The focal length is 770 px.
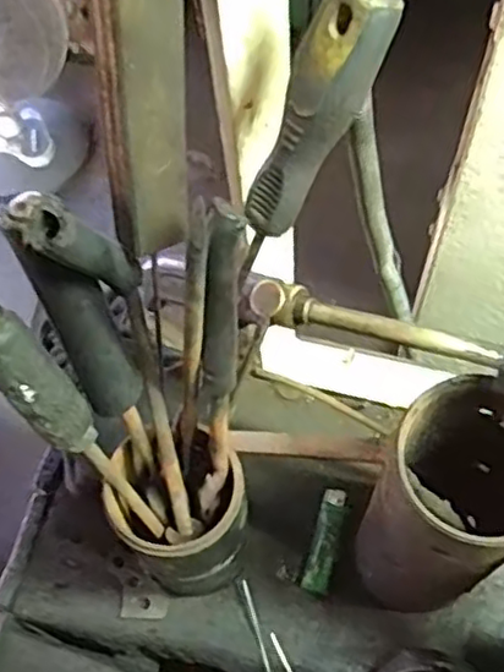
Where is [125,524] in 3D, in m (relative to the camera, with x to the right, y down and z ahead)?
(-0.073, 0.108, 0.434)

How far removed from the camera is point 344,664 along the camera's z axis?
1.769 ft

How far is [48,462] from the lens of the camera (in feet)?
2.053

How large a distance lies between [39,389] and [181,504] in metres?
0.123

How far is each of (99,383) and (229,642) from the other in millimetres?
280

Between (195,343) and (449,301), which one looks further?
(449,301)

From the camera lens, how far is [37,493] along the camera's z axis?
617 mm

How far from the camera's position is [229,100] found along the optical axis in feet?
1.136

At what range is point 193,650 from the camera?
0.562m

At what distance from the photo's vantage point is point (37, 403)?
14.47 inches

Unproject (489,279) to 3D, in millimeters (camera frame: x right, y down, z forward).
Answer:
(227, -53, 737)

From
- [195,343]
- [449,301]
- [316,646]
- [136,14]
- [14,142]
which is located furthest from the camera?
[14,142]

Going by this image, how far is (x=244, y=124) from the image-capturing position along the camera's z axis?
0.366 meters

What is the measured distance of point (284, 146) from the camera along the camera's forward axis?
31.9 cm

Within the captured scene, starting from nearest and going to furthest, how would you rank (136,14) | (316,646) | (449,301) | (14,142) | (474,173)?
(136,14) < (316,646) < (474,173) < (449,301) < (14,142)

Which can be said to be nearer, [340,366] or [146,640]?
[146,640]

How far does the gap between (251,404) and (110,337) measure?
0.284 metres

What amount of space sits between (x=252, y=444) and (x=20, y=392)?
6.37 inches

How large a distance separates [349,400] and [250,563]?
0.155 m

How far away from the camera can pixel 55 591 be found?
57.4 centimetres

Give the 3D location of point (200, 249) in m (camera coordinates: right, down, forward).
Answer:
(-0.020, -0.032, 0.296)

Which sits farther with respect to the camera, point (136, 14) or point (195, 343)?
point (195, 343)

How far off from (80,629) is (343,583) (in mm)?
204
